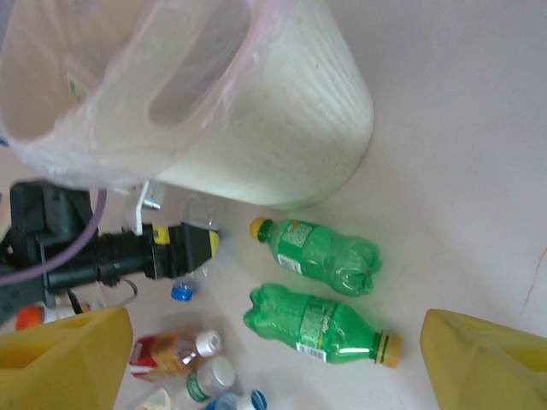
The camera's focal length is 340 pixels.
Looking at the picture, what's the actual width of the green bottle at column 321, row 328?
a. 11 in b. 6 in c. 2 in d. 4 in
c.
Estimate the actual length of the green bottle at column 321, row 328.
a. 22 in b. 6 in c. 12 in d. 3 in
b.
